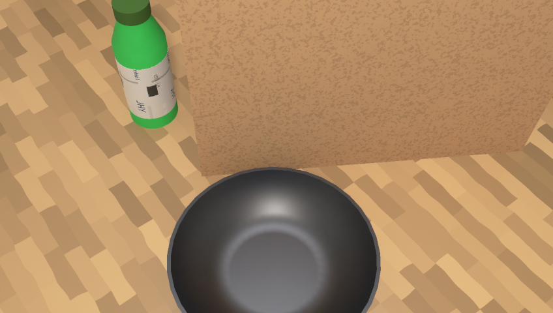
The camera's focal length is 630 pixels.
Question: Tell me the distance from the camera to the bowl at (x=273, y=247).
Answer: Approximately 524 mm.

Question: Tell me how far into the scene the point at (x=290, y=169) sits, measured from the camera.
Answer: I'd say 533 mm.

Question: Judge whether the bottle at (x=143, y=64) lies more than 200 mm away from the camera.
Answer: yes

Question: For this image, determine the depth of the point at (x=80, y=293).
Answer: Looks like 502 mm.

